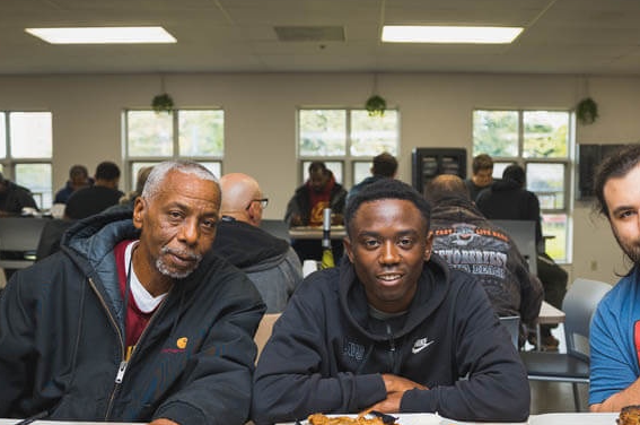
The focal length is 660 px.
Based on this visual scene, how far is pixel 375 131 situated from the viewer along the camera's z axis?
10329mm

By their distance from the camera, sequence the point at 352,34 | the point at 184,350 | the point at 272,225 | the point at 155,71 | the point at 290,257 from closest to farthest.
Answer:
the point at 184,350
the point at 290,257
the point at 272,225
the point at 352,34
the point at 155,71

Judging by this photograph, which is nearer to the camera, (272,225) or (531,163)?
(272,225)

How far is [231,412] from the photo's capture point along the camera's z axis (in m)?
1.36

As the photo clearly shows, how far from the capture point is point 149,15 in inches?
273

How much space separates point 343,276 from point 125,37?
690 cm

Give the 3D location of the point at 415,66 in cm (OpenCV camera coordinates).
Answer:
(136, -204, 943)

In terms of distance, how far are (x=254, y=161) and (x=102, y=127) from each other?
93.0 inches

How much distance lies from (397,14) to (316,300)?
5.50 metres

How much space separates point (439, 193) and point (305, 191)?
12.9 ft

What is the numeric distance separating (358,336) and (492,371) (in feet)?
1.26

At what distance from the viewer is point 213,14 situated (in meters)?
6.85

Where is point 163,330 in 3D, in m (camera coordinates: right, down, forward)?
(-0.41, 0.31, 1.74)

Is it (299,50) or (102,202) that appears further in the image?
(299,50)

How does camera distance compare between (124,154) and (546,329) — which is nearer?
(546,329)

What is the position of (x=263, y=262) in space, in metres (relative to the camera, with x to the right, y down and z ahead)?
(-0.22, 0.20, 2.61)

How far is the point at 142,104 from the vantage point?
10.3 meters

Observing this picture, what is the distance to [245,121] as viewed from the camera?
10.2m

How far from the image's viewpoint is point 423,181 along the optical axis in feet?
30.4

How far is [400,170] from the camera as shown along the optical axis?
998 centimetres

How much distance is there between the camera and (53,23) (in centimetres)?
728

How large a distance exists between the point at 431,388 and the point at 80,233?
107cm

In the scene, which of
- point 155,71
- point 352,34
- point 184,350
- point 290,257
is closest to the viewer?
point 184,350
